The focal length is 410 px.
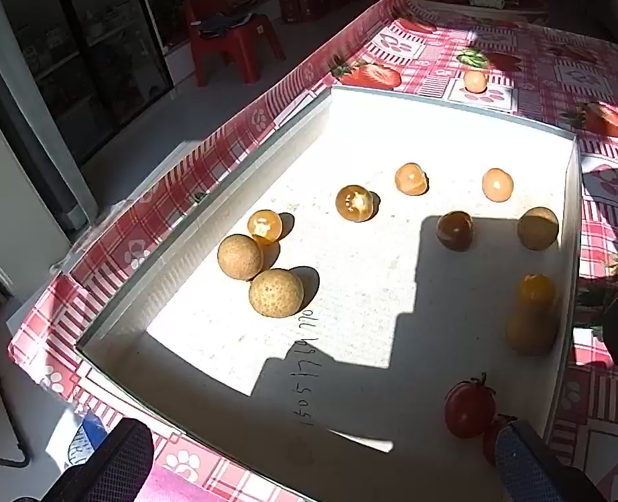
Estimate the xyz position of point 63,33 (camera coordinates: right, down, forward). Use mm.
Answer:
(-1037, -962, 1361)

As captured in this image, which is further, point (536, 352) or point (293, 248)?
point (293, 248)

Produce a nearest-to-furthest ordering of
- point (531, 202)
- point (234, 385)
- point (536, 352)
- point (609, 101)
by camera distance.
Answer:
point (536, 352) < point (234, 385) < point (531, 202) < point (609, 101)

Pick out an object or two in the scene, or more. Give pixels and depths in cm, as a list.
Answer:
- white tray (574, 219): 19.9 cm

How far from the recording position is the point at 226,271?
0.223 meters

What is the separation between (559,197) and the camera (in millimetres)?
250

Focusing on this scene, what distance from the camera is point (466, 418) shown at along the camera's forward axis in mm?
144

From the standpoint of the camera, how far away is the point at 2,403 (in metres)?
0.840

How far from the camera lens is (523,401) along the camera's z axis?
0.157 m

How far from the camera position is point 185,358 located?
201 mm

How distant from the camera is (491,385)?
0.545 feet

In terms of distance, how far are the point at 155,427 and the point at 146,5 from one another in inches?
84.75

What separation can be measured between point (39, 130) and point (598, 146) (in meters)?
1.355

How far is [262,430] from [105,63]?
6.453 ft

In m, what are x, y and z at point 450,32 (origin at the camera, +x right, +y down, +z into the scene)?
(0.211, -0.343, 0.549)

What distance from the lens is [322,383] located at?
0.593ft

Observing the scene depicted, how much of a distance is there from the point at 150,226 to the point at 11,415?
99.5 centimetres

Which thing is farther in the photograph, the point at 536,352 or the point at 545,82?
the point at 545,82
